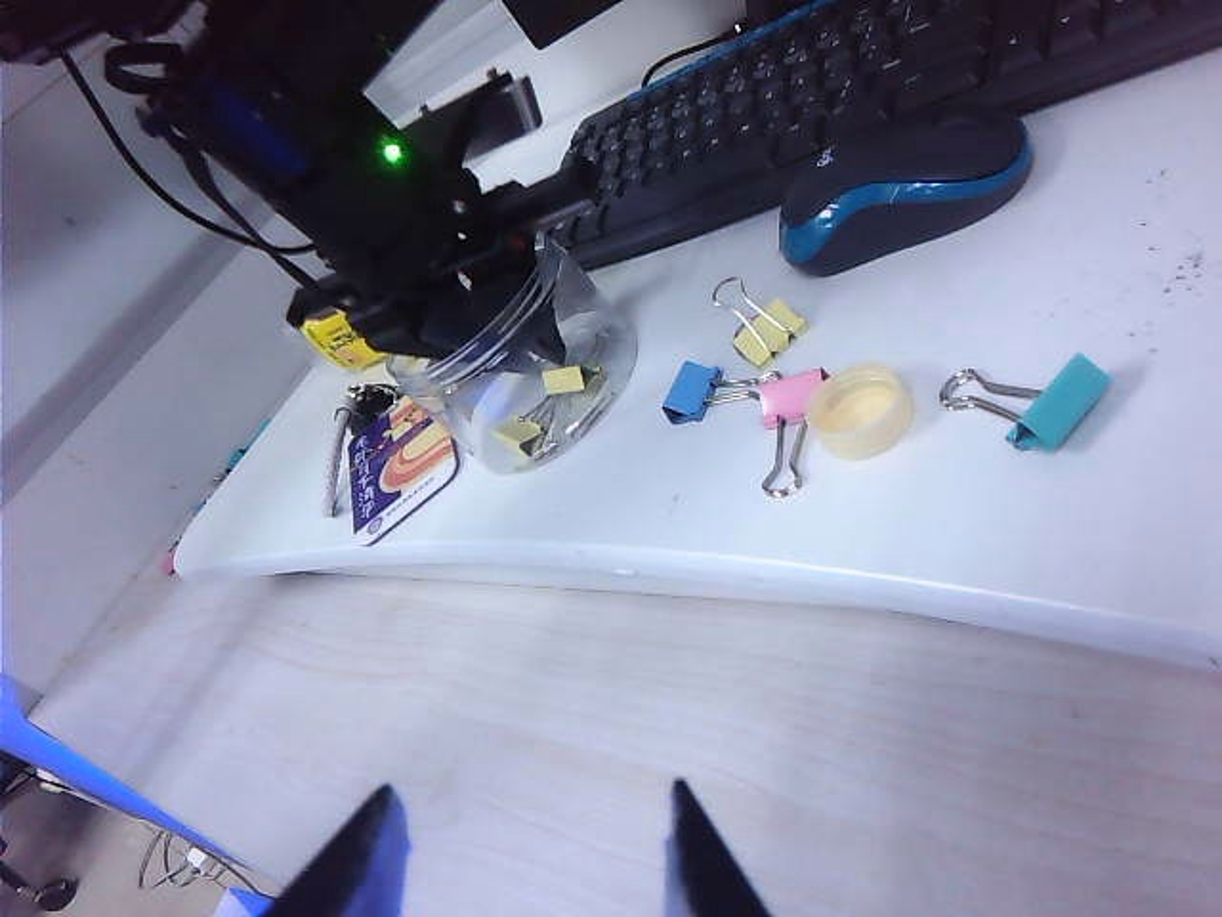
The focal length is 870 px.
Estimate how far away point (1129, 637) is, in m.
0.20
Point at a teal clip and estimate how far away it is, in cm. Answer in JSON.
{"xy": [1058, 409], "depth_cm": 23.2}
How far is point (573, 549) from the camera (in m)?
0.34
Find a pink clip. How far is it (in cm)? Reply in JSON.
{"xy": [787, 396], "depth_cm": 31.0}
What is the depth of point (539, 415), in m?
0.39
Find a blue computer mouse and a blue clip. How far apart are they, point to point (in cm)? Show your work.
Blue computer mouse: pixel (898, 186), depth ≈ 31.8 cm
Blue clip: pixel (684, 405), depth ≈ 34.6 cm
Difference in the image plane ≈ 10.9 cm
Depth difference = 34.6 - 31.8 = 2.8 cm
Straight-line distance = √(difference in the image plane² + depth difference²) = √(10.9² + 2.8²) = 11.3 cm
